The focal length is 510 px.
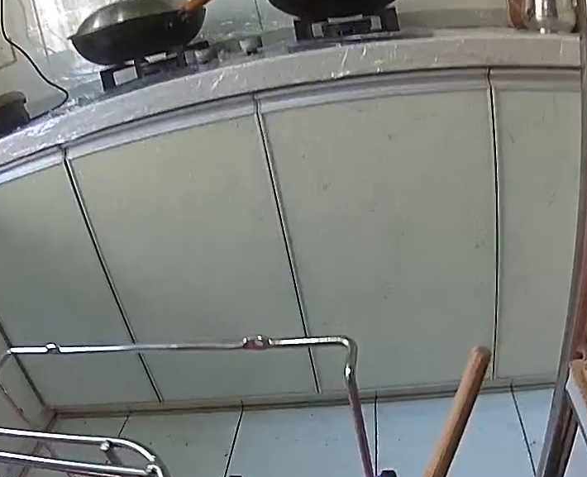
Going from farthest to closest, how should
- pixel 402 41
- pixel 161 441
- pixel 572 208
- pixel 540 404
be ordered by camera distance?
1. pixel 161 441
2. pixel 540 404
3. pixel 572 208
4. pixel 402 41

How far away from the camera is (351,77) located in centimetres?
82.5

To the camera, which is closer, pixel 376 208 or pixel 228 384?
pixel 376 208

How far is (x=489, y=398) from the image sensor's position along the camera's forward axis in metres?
1.08

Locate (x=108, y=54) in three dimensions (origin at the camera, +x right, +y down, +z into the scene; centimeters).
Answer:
(-41.5, -43.9, 106.7)

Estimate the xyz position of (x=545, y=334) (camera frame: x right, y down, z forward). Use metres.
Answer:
(0.538, 0.184, 0.981)

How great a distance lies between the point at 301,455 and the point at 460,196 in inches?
25.14

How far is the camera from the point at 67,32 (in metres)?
1.37

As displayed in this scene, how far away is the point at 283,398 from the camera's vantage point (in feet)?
3.79

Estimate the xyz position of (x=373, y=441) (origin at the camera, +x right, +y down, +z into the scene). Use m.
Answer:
(0.175, 0.437, 1.036)

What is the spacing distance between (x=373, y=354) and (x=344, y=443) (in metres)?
0.21

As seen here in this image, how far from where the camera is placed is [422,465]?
3.114 ft

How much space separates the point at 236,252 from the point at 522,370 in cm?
67.4

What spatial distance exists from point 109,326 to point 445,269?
2.434 feet

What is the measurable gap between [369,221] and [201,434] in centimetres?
65.2

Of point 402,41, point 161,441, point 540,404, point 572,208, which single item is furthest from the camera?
point 161,441

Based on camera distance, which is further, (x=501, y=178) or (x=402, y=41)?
(x=501, y=178)

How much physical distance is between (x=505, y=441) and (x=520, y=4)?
1.01m

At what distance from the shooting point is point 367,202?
0.92 metres

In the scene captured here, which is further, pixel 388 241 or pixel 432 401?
pixel 432 401

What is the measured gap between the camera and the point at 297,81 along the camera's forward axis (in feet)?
2.72

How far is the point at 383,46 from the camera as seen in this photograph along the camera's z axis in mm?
788

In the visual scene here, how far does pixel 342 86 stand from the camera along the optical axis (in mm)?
833
